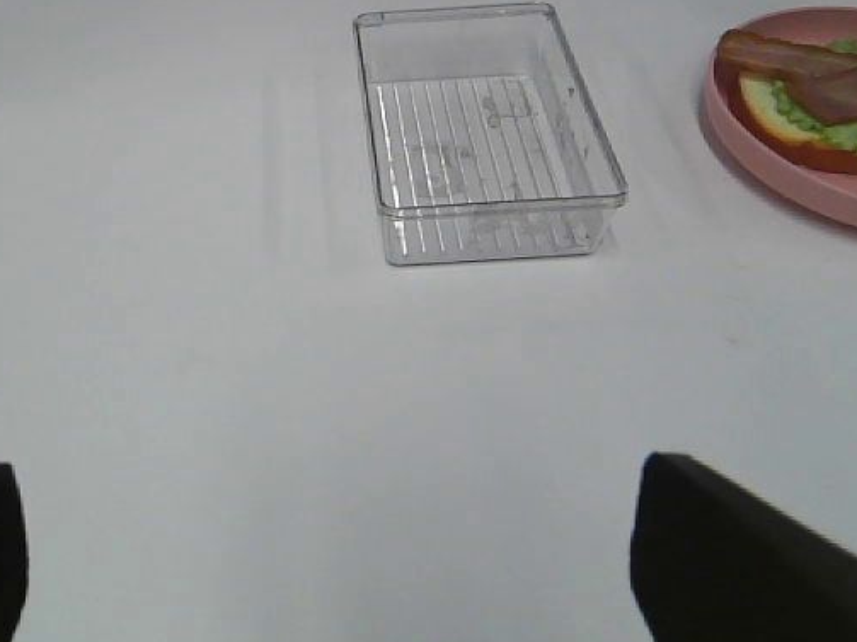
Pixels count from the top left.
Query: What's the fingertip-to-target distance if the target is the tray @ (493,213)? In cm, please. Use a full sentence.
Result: From the fingertips, the distance to the tray comes to 35.4cm.
